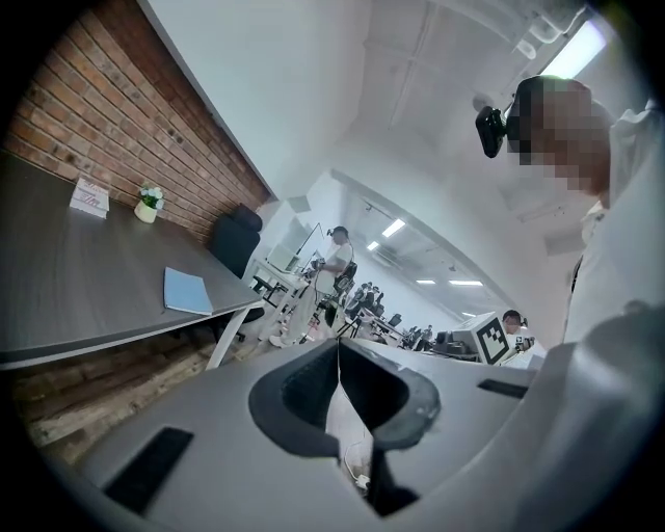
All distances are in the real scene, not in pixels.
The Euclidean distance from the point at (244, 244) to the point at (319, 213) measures 1.86 m.
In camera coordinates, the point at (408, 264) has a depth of 5.02 m.
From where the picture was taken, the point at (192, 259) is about 0.60 m away.
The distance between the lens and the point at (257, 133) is 0.81 m.
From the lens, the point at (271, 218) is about 1.55 m away.
